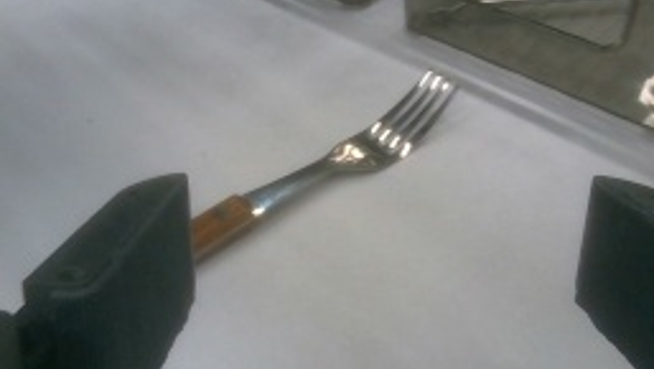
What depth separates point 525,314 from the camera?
0.18 meters

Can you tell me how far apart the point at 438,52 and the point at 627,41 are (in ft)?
0.31

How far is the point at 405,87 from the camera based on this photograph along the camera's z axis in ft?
0.88

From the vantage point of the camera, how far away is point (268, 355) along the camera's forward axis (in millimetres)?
183

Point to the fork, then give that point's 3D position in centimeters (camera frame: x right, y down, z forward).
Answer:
(357, 153), at (1.3, -1.3, 23.8)

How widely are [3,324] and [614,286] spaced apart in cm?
8.9

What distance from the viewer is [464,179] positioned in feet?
0.74

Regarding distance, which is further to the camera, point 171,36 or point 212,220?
point 171,36

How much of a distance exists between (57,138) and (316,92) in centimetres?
12.8

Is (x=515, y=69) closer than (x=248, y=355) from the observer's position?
No

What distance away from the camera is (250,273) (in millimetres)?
205

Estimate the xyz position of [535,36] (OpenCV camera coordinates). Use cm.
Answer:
(9.3, -6.6, 24.3)

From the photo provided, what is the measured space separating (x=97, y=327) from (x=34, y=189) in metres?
0.21

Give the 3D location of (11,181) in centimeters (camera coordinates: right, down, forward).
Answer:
(-14.3, -0.1, 25.1)

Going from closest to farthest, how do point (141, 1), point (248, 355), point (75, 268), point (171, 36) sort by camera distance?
point (75, 268) → point (248, 355) → point (171, 36) → point (141, 1)

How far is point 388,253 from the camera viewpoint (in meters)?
0.20

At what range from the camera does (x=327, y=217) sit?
0.720ft

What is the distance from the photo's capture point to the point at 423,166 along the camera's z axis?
0.762 feet
